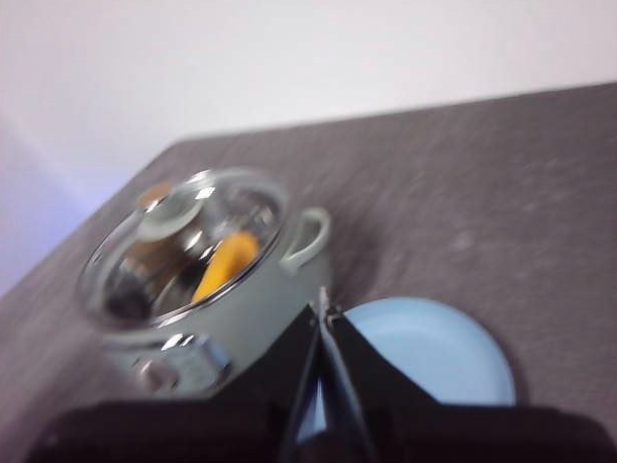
- What's the depth of point x=210, y=285 in this frame in millimeters? Digits only.
= 485
- Check: point x=287, y=453 nearer than 30 millimetres to camera?
= No.
- Which object, point x=152, y=34 or point x=446, y=132, has more distance to the camera?
= point x=152, y=34
- Is the gap between the camera and point x=161, y=303 smaller than 800 millimetres?
= Yes.
- I'm trying to tell which is farther from the camera, point x=302, y=345 or point x=98, y=367.
= point x=98, y=367
